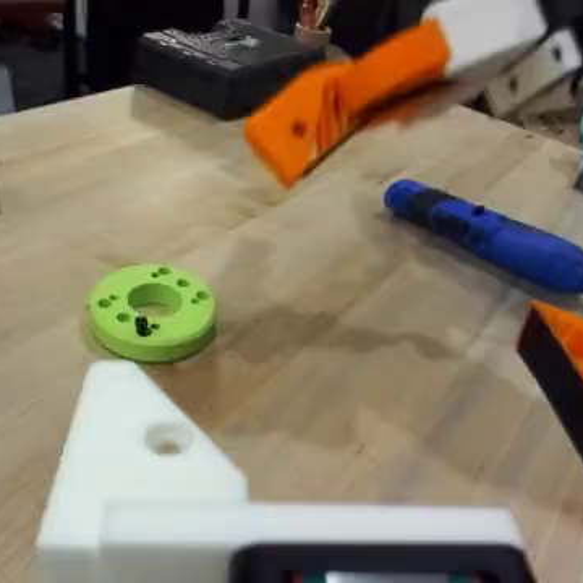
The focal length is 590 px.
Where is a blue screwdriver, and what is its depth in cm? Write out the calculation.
Position in the image: (515, 245)
Edges: (495, 264), (513, 221)
Size in pixels = sqrt((513 - 495)^2 + (264 - 221)^2) = 47 px
Real size ≈ 4.2 cm
Distance = focal length * real size / size in pixels = 590 * 4.2 / 47 = 52.7 cm
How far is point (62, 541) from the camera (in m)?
0.087
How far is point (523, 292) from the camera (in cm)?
52.9
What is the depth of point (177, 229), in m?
0.525
